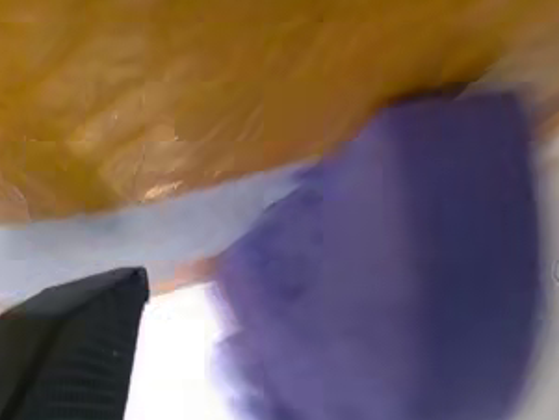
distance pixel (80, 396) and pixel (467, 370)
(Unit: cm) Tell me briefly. Straight-line distance, pixel (80, 396) to pixel (467, 370): 4.7 cm.
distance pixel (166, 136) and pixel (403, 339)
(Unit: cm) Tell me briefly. Straight-line distance, pixel (166, 136) to pixel (403, 339): 3.8 cm.
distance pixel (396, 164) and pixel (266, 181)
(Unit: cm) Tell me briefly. Straight-line distance, pixel (396, 164) to pixel (266, 181): 2.4 cm.
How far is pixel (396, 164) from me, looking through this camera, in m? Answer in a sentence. The depth of pixel (396, 164) is 0.084 m.
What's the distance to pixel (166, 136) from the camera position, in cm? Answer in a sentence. The camera sees pixel (166, 136) at a depth of 8.2 cm.
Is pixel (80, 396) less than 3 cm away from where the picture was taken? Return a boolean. false
